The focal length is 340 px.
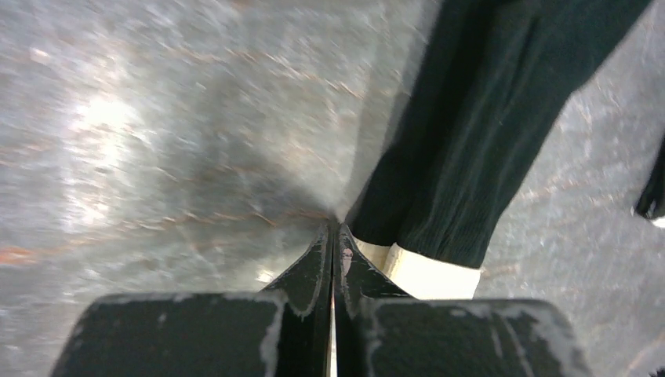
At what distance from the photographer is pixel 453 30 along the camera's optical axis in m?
0.14

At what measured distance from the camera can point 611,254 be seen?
0.26 meters

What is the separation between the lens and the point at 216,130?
0.12 meters

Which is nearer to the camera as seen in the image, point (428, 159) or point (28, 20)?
point (28, 20)

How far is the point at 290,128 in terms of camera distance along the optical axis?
0.13m

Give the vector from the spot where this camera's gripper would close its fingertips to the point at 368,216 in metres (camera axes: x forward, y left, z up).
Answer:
(0.008, -0.016, 0.006)

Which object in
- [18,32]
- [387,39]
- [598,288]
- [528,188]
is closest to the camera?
[18,32]

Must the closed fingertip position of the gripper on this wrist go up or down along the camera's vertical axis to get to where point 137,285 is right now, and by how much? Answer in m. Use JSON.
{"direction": "down", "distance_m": 0.018}

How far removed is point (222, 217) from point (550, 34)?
0.18m

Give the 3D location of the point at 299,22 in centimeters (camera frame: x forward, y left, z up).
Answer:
(12.1, 1.4, 6.0)

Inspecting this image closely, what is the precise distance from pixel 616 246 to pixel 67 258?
1.101 ft

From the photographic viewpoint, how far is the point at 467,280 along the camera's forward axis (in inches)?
7.18

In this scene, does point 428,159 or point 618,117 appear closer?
point 428,159

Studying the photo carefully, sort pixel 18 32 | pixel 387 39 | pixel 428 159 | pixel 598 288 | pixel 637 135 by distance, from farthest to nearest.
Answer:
1. pixel 598 288
2. pixel 637 135
3. pixel 428 159
4. pixel 387 39
5. pixel 18 32

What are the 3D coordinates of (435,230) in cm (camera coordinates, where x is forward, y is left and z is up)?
(16.7, -4.8, -2.0)

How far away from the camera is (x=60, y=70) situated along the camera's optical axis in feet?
0.33

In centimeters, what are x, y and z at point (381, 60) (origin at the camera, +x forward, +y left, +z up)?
(13.7, -1.8, 5.2)

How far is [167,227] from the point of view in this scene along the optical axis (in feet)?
0.41

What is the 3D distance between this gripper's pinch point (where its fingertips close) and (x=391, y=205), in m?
0.03

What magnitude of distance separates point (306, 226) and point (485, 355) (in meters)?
0.12

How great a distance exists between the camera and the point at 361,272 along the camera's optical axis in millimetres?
90

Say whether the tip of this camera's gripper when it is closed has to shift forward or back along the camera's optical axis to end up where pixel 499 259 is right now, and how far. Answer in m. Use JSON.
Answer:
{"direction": "forward", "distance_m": 0.056}

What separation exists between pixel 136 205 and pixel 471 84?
5.87 inches

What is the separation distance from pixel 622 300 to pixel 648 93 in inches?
7.04

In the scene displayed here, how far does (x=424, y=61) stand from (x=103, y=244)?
0.469 ft

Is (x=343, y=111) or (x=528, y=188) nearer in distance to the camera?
(x=343, y=111)

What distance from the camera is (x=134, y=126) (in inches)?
4.37
